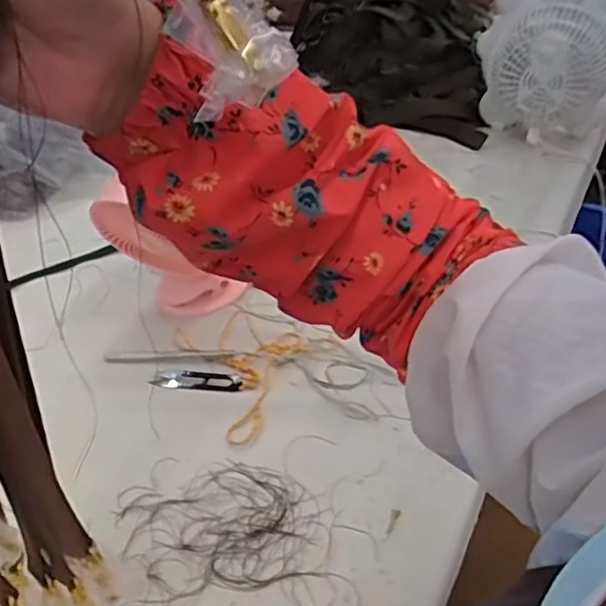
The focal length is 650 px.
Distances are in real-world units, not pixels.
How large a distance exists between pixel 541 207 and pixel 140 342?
733 mm

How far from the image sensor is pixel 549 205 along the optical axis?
1.142 metres

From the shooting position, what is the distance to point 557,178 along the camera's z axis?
1.135m

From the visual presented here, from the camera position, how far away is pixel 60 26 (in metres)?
0.252

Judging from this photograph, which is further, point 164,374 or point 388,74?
point 388,74

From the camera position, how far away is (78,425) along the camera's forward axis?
652 mm

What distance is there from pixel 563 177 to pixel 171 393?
31.10 inches

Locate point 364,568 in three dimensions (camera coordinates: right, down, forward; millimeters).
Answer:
(50, 213, 515)

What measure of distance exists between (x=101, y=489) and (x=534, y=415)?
42.2 centimetres

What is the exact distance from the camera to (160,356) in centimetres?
72.2

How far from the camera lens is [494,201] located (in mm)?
1117

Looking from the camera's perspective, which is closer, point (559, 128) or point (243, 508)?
point (243, 508)

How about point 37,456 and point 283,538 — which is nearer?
point 37,456

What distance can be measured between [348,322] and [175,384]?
369mm

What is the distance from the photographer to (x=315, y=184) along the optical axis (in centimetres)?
31.0

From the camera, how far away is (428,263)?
1.167ft

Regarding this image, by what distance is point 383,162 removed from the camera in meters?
0.338

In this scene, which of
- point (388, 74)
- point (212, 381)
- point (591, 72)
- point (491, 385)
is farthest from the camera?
point (388, 74)

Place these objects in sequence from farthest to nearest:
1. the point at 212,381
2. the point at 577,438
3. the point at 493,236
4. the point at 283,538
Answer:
1. the point at 212,381
2. the point at 283,538
3. the point at 493,236
4. the point at 577,438

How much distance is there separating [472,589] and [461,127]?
88.8 centimetres

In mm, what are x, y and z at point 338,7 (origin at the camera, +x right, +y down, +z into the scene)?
(72, -624, 1440)

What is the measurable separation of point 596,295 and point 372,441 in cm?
35.2

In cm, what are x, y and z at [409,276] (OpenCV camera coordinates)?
(5.6, -1.4, 35.4)
